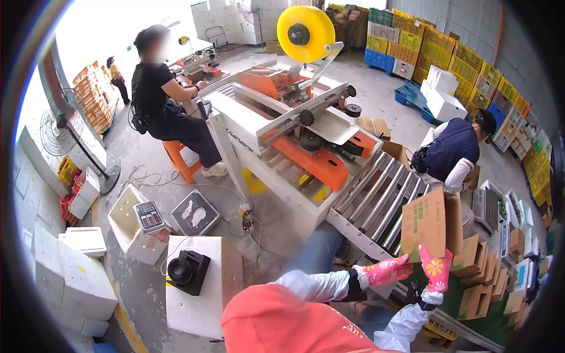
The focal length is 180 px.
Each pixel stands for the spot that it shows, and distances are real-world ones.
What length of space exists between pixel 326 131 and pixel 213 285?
0.778m

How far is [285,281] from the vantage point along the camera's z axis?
32.9 centimetres

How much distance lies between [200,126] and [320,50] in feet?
2.832

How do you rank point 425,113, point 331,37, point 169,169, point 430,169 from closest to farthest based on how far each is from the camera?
point 331,37 < point 430,169 < point 169,169 < point 425,113

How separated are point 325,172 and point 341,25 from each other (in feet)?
11.457

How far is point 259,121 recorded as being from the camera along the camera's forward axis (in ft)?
1.920

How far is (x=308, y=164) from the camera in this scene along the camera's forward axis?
2.175ft

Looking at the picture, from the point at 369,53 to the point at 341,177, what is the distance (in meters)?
2.939

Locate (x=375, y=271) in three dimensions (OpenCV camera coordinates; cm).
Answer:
(22.7, 24.5, 39.0)

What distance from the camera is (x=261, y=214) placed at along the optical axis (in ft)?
3.988

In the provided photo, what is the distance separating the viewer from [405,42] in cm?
172.7

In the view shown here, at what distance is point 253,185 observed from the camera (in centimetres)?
113.5

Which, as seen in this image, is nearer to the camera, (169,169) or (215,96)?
(215,96)

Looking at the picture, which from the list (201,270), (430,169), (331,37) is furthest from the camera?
(430,169)

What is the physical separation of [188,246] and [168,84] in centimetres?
90.2

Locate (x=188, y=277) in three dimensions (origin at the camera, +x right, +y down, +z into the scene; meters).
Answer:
(-0.391, 0.387, 0.545)

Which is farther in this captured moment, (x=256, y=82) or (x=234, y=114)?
(x=256, y=82)

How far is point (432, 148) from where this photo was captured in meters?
0.919

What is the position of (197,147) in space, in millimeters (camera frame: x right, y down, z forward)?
(-626, -209, 1112)

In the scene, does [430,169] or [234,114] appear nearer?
[234,114]

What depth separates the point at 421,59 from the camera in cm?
184.1

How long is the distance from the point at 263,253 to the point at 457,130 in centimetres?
150.5

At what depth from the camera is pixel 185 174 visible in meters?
1.243
